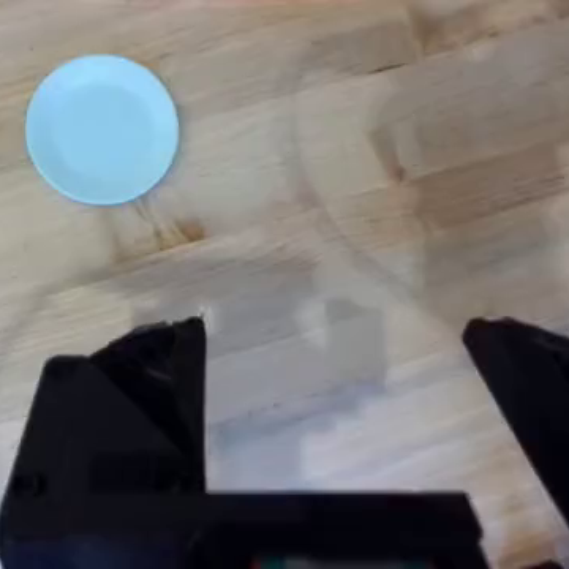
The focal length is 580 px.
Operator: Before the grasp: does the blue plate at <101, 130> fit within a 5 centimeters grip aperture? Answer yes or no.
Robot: No
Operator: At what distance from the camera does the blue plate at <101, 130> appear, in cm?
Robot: I'd estimate 44 centimeters.
